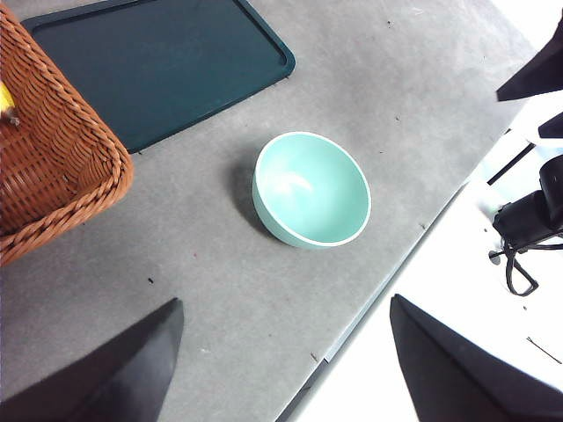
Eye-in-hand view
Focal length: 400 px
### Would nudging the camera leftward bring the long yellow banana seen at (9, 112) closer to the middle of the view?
yes

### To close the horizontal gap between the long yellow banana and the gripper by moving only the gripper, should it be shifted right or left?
left

